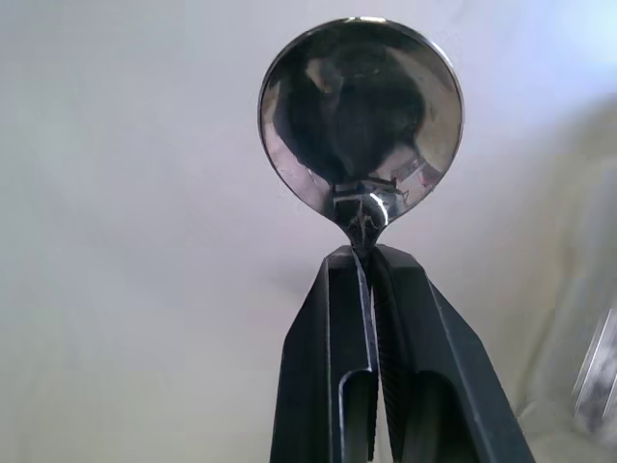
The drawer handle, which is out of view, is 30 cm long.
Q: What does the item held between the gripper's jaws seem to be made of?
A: Shiny metal
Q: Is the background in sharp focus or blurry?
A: Blurry
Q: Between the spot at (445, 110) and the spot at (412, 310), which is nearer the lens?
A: the spot at (412, 310)
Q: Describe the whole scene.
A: A black gripper reaches up from the bottom of the photo and holds a shiny, rounded item that looks like a spoon or ladle. Behind it is a plain, pale surface, with a blurry, clear or whitish object at the right edge.
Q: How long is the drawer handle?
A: 30 cm
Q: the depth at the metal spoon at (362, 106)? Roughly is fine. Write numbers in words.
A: nine centimetres
